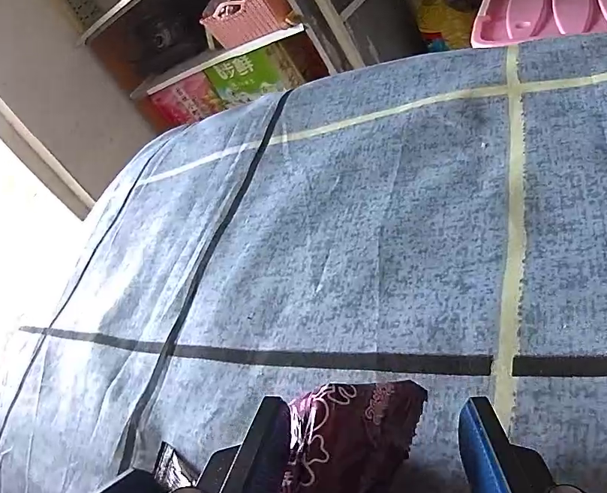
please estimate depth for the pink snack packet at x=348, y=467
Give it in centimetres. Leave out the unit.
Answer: 11.1
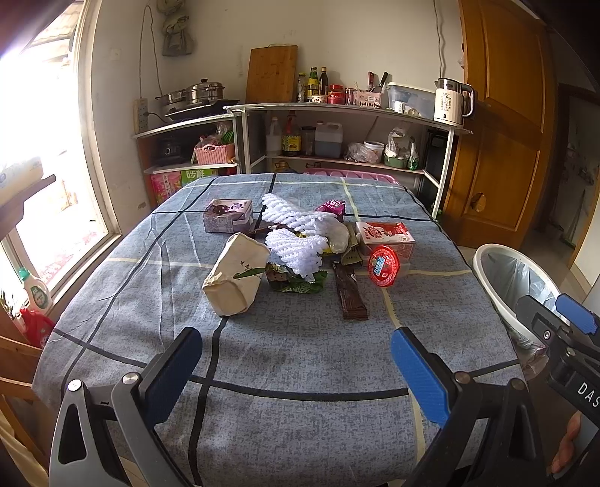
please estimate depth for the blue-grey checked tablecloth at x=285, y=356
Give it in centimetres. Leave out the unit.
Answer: 18.5
